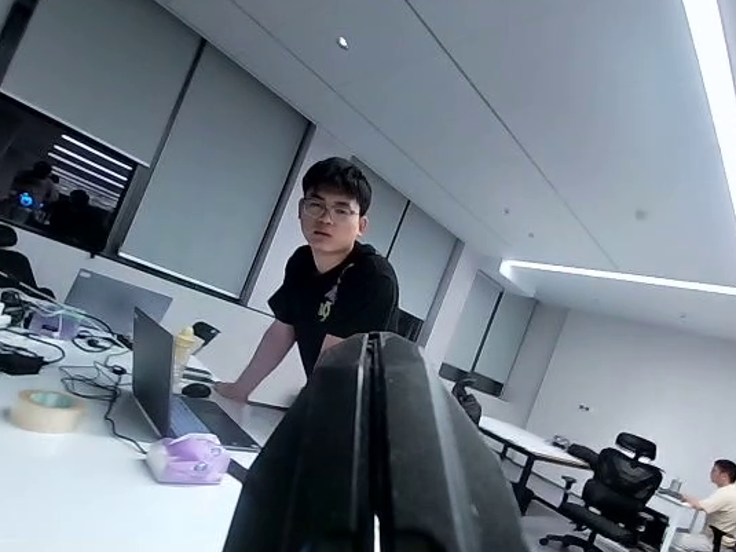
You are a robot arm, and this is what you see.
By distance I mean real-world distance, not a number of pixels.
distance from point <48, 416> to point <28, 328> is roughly 675 mm
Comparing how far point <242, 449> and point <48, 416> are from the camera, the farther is point <242, 449>.
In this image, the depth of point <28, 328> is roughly 1212 mm.
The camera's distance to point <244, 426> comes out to 1098 mm.
